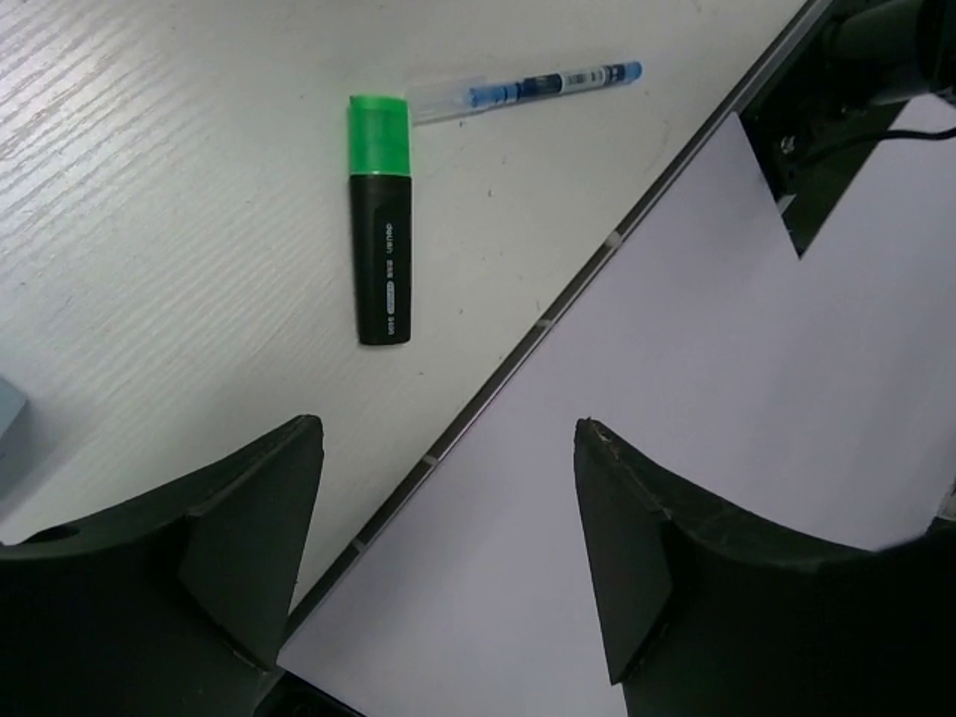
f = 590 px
To reach the green-capped highlighter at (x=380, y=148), the hand has to go left.
The remaining forward travel before the fingers are even with the green-capped highlighter is 0.14 m.
